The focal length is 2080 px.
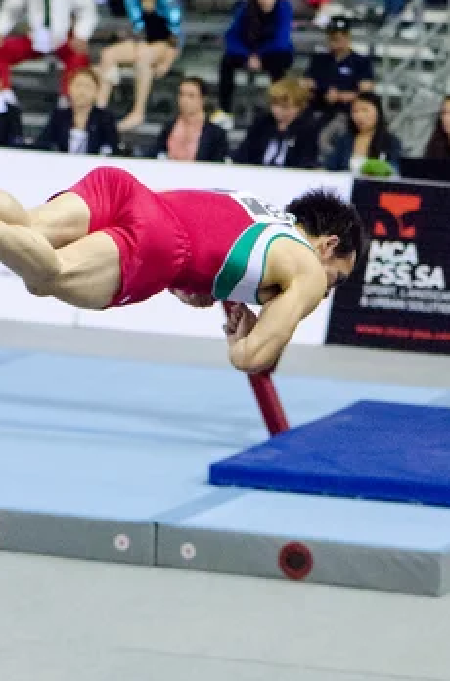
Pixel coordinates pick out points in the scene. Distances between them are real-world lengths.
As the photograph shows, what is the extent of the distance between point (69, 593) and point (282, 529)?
81 centimetres

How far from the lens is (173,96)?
1510 centimetres

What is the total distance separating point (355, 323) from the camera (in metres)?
11.5

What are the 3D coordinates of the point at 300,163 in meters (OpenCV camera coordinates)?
(0.43, -1.02, 12.03)

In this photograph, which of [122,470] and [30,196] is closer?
[122,470]

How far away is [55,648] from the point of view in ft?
21.9

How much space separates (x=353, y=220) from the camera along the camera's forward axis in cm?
646

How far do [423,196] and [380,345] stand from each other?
875 mm

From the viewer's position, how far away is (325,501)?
7892 mm

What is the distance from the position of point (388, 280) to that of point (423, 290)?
0.20 m

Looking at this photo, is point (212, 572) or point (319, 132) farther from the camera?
point (319, 132)

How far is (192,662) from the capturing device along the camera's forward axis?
6.56m

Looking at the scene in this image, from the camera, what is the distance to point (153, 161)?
11.6m

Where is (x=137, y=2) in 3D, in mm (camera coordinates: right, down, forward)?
(-594, -2297, 14245)

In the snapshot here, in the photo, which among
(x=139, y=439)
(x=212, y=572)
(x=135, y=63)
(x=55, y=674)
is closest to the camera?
(x=55, y=674)

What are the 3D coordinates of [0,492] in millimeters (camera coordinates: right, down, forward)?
(-861, 582, 7963)

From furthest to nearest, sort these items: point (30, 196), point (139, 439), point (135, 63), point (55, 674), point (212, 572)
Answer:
point (135, 63) → point (30, 196) → point (139, 439) → point (212, 572) → point (55, 674)

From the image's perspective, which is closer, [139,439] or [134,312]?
[139,439]

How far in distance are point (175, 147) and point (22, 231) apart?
6.82 meters

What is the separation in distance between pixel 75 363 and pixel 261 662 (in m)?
4.14

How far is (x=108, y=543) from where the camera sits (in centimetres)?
762

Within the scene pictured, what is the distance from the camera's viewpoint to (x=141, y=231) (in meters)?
6.25

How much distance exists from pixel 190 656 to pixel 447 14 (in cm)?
839
